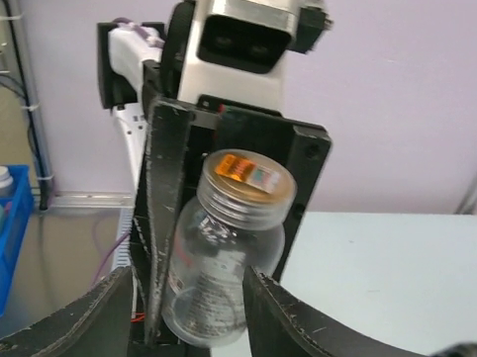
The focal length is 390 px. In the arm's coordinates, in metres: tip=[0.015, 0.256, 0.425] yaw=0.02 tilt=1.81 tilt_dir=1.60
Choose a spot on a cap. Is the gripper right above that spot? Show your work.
Cap: pixel (246, 190)
Going straight down, the gripper lands: below the image
Gap right in the image: about 0.022 m
Gap up in the image: about 0.024 m
Image right, in the arm's axes = (cos(yaw), sin(yaw)) = (cos(0.02), sin(0.02)) = (1.000, 0.020)
Image up, in the arm's axes = (-sin(yaw), cos(yaw)) = (-0.020, 1.000)
Move = gap right * image right + gap up * image up = 0.022 * (1.000, 0.020) + 0.024 * (-0.020, 1.000) = (0.022, 0.024) m
New position = tip + move = (0.015, 0.256) + (0.022, 0.024) = (0.037, 0.280) m
Length of the move = sqrt(0.022^2 + 0.024^2) = 0.033 m
Lined up (within 0.02 m)? 0.033 >= 0.02, so no
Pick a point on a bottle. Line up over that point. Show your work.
Bottle: pixel (229, 230)
Going straight down, the gripper lands: below the image
Gap right in the image: about 0.017 m
Gap up in the image: about 0.019 m
Image right, in the arm's axes = (cos(yaw), sin(yaw)) = (cos(0.02), sin(0.02)) = (1.000, 0.020)
Image up, in the arm's axes = (-sin(yaw), cos(yaw)) = (-0.020, 1.000)
Move = gap right * image right + gap up * image up = 0.017 * (1.000, 0.020) + 0.019 * (-0.020, 1.000) = (0.017, 0.019) m
New position = tip + move = (0.015, 0.256) + (0.017, 0.019) = (0.032, 0.275) m
Length of the move = sqrt(0.017^2 + 0.019^2) = 0.025 m
Lined up already (within 0.02 m)? 0.025 >= 0.02, so no
